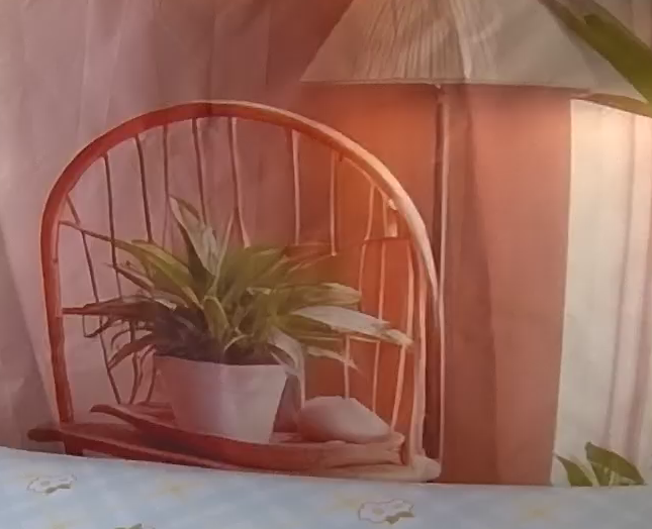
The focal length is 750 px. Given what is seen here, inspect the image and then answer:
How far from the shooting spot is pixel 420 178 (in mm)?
642

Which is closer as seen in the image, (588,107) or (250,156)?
(588,107)

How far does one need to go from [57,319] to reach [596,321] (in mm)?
541

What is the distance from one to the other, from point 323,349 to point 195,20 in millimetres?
326

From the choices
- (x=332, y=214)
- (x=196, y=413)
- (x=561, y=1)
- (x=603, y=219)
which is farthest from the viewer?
(x=196, y=413)

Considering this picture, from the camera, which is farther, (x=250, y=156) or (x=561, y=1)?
(x=250, y=156)

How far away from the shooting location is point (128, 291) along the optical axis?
0.74 metres

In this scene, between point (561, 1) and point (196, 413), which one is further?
point (196, 413)

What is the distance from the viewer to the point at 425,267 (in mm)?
663

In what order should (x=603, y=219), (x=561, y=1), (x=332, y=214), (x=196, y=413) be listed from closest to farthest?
1. (x=561, y=1)
2. (x=603, y=219)
3. (x=332, y=214)
4. (x=196, y=413)

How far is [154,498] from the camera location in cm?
61.2

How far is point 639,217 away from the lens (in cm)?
61.3

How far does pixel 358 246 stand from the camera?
2.194ft

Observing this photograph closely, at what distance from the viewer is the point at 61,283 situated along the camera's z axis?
0.76 m

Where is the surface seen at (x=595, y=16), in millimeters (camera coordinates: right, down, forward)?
(216, -212, 571)

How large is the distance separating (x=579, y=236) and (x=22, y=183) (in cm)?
53.6

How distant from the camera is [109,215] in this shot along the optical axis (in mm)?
718

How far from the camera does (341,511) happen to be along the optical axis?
579mm

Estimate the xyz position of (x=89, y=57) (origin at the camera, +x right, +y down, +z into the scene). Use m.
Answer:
(-0.218, -0.204, 0.676)

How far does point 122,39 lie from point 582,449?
578mm

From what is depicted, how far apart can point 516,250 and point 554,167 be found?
0.08 meters

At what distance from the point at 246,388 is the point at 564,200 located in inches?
13.75

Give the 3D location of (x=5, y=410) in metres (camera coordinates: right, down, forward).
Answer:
(-0.375, 0.158, 0.816)
